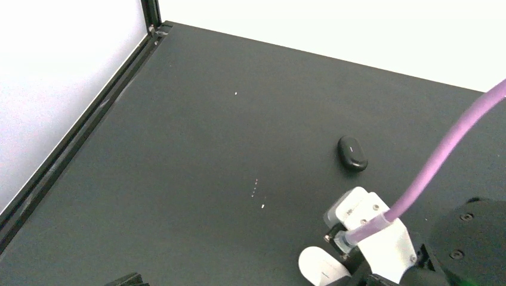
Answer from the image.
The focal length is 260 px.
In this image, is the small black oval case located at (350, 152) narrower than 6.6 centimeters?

yep

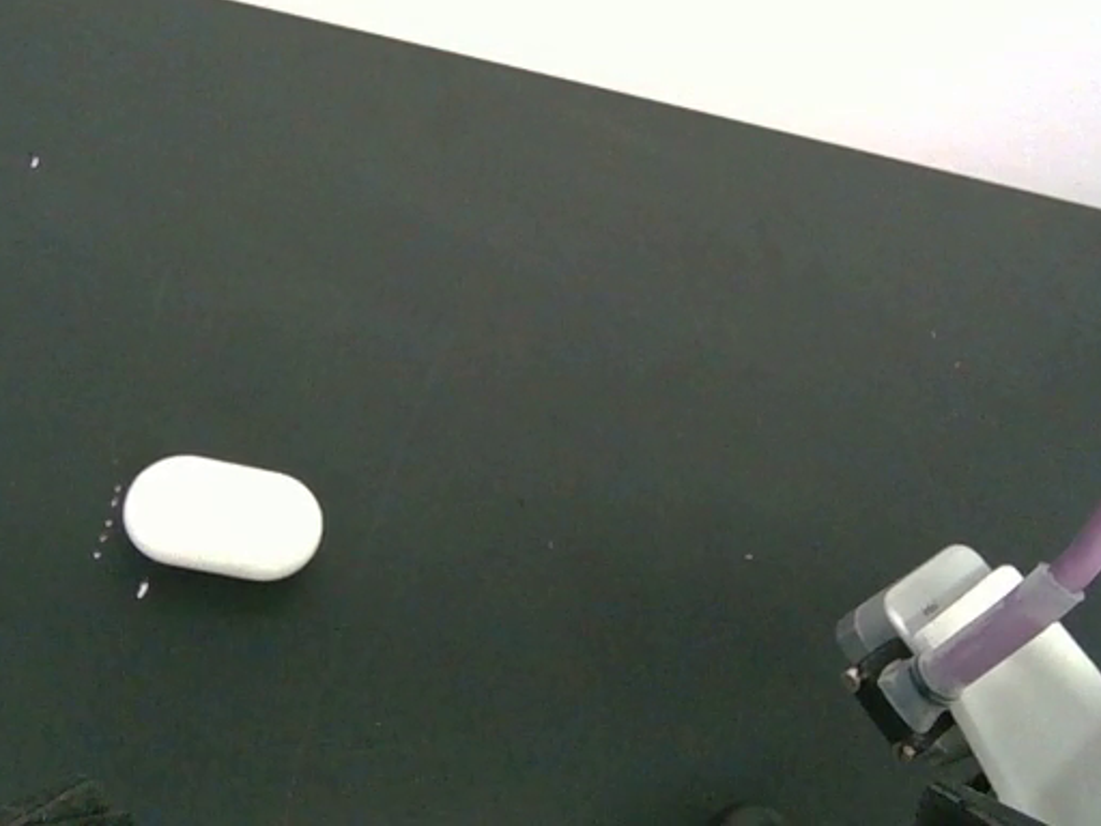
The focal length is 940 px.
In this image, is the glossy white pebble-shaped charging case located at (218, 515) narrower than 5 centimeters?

yep

